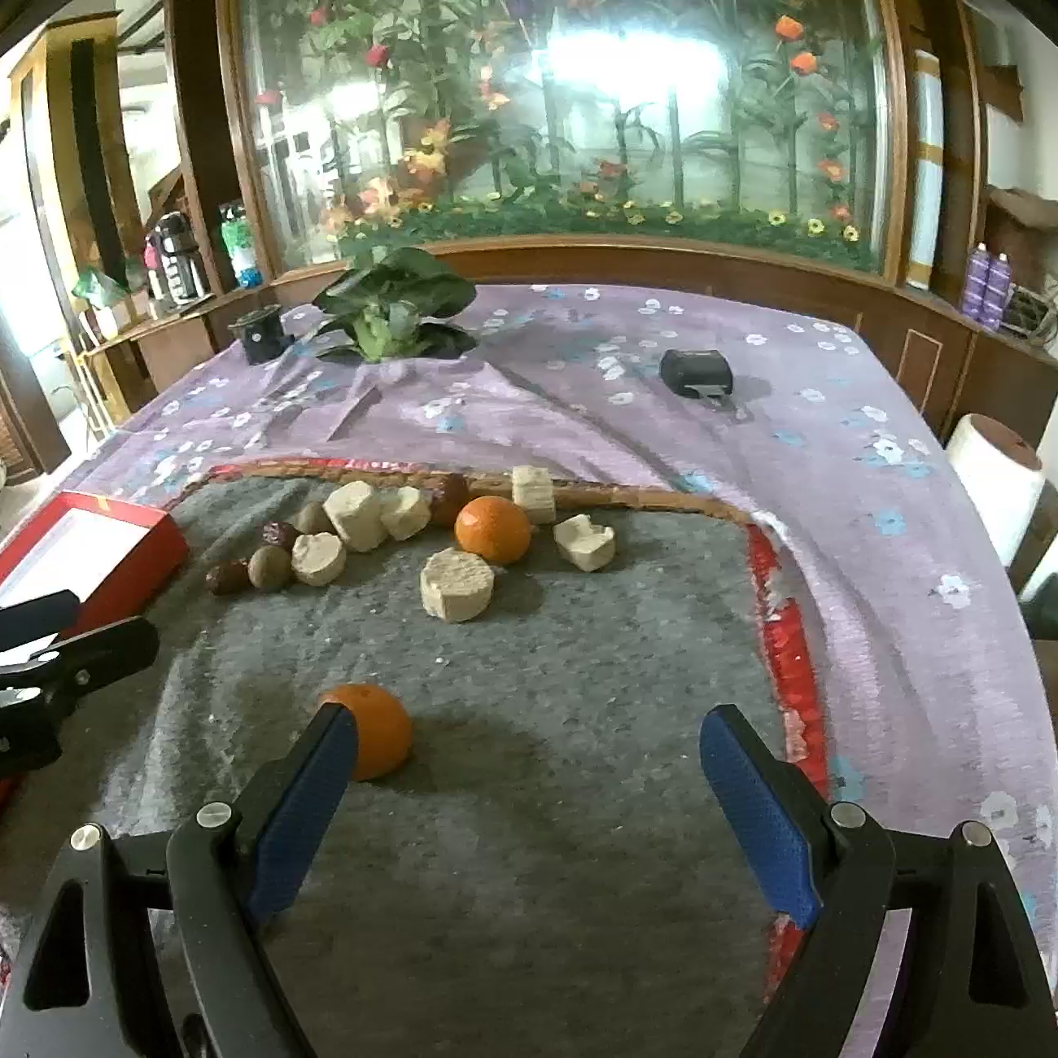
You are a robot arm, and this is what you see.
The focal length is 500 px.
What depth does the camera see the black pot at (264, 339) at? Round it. roughly 51 centimetres
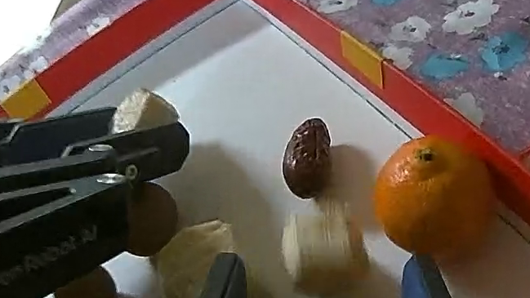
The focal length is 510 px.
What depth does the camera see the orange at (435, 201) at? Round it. roughly 12 centimetres
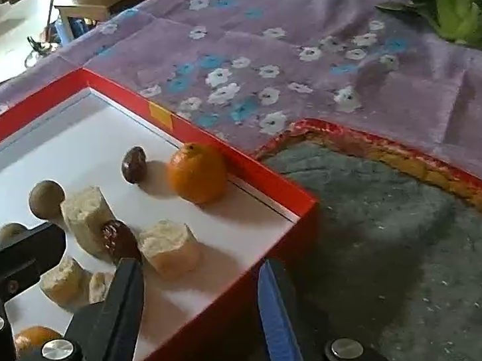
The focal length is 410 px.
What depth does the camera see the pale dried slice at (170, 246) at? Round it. roughly 20 centimetres
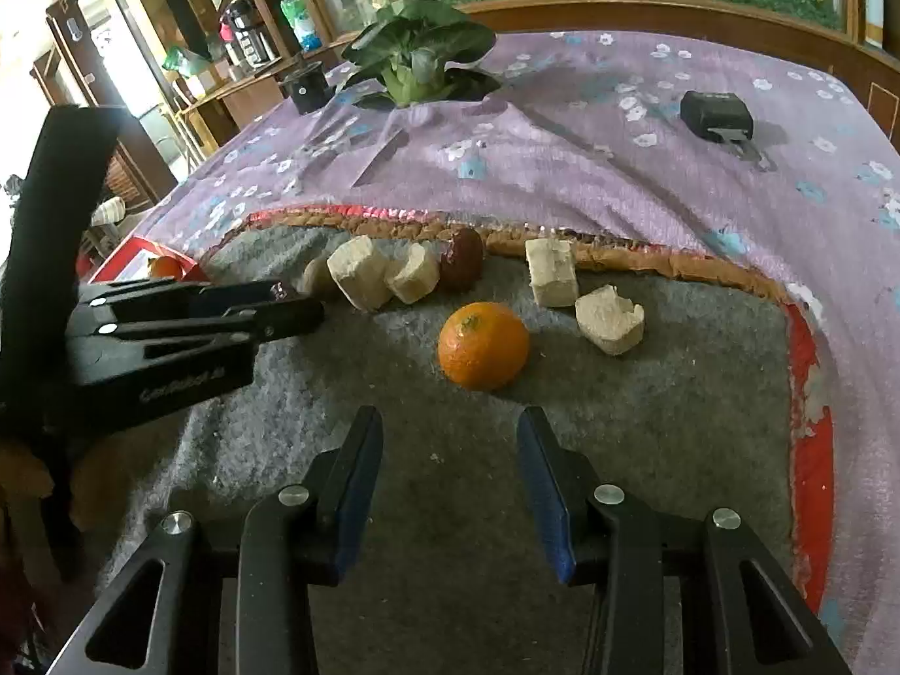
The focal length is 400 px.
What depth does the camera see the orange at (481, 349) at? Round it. roughly 14 centimetres
